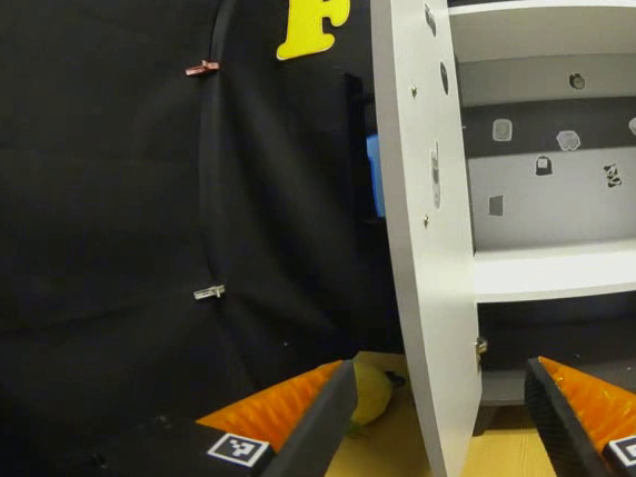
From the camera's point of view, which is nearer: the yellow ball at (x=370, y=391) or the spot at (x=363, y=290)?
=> yellow ball at (x=370, y=391)
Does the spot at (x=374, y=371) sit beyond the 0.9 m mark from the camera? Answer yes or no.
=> no
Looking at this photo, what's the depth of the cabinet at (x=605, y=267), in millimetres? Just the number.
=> 390
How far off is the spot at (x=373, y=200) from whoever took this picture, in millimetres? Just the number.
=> 878
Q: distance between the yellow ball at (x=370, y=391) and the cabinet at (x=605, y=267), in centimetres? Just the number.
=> 48.3
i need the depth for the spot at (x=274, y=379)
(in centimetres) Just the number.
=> 107.0
